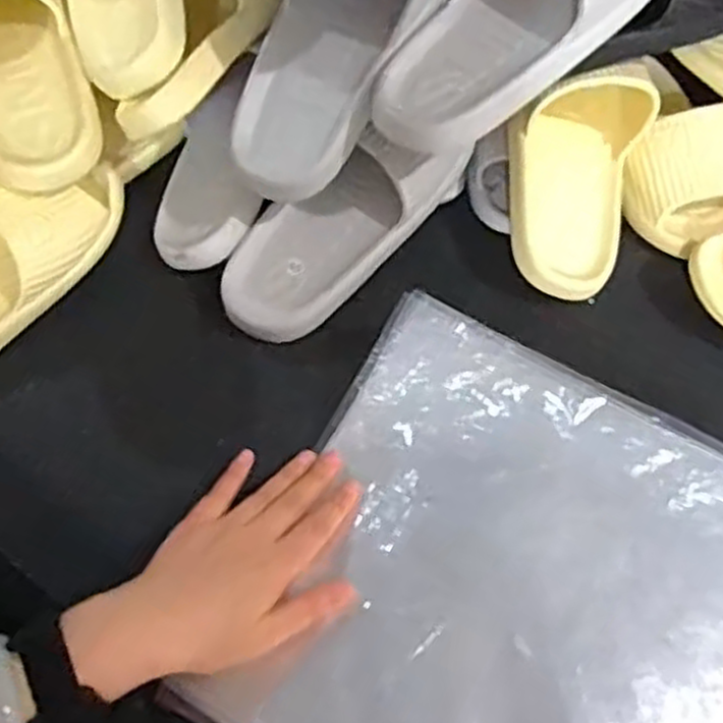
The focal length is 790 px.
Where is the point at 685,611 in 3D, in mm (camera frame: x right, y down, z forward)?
(196, 151, 456)

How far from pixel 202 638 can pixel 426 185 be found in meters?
0.358

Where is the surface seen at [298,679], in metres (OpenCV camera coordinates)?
(-0.035, 0.181, 0.441)

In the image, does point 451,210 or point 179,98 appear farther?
point 451,210

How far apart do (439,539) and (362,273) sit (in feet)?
0.701

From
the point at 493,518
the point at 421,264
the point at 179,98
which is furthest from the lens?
the point at 421,264

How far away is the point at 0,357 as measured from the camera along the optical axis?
594 millimetres

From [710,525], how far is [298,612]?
25.6cm

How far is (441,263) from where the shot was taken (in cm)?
64.5

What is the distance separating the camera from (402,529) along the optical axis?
0.500 m

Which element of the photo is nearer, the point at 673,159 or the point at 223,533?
the point at 223,533

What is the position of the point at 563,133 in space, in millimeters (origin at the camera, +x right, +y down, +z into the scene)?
(164, -182, 636)

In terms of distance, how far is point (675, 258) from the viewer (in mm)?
606

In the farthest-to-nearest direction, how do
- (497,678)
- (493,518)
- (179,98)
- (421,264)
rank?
(421,264), (179,98), (493,518), (497,678)

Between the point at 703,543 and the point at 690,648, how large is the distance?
0.207ft

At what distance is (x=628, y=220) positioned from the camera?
24.78 inches

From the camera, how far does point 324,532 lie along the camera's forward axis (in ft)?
1.625

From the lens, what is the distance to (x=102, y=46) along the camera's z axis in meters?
0.601

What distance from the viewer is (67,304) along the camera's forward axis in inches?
24.15

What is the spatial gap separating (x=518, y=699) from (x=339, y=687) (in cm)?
10.2

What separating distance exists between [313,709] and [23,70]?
49.8cm

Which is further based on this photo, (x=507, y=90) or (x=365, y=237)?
(x=365, y=237)

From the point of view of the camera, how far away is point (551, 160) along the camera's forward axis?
0.614 m
